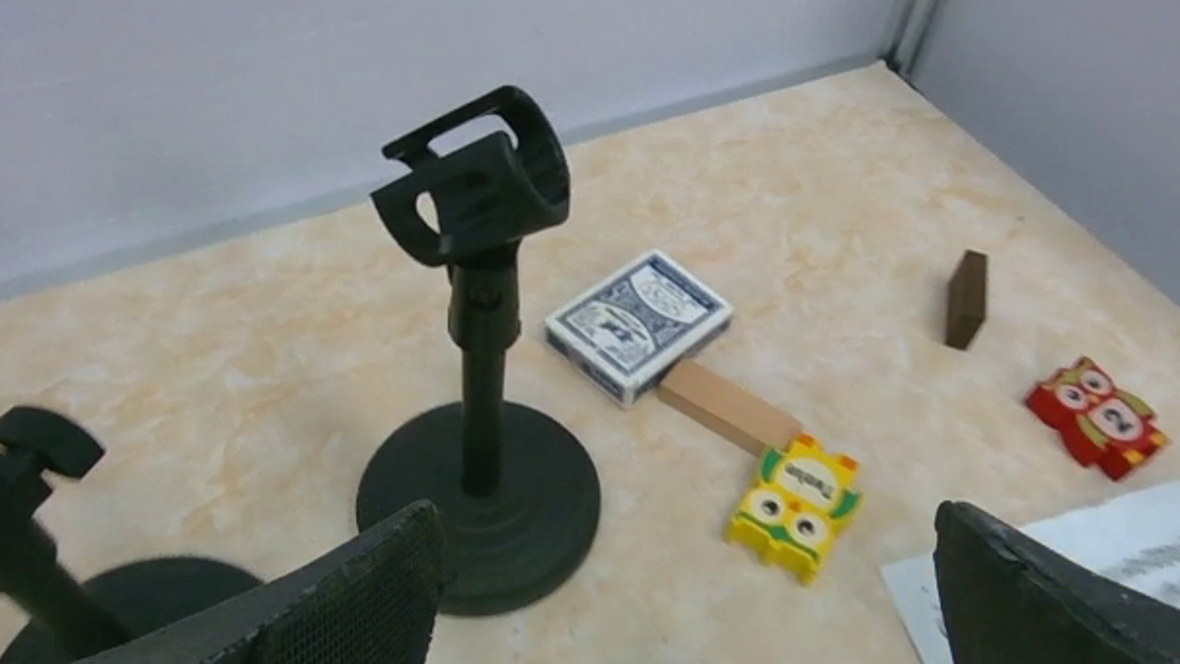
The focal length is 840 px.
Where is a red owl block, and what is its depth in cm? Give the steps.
Position in the image: (1103, 419)
Edges: (1057, 372), (1140, 463)
Span in the image = √((1140 − 1057)² + (463 − 372)²) = 123 px
True span ≈ 6.8 cm
Depth = focal length × true span / span in the image = 840 × 6.8 / 123 = 46.4 cm
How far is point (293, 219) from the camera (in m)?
0.507
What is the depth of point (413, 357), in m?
0.451
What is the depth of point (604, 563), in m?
0.396
